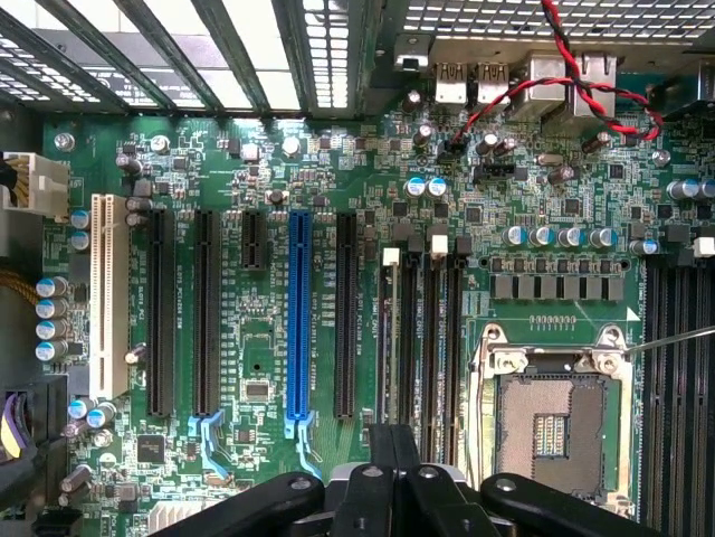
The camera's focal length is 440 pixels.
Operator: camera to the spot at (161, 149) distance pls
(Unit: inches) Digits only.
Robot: 7.6
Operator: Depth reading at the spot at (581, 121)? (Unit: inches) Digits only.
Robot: 7.0
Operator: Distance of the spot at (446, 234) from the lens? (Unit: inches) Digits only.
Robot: 7.7
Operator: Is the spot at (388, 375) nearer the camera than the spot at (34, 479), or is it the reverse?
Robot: spot at (34, 479)
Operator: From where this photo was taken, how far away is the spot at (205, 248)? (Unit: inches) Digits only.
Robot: 7.5
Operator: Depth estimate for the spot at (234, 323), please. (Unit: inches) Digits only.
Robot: 7.8
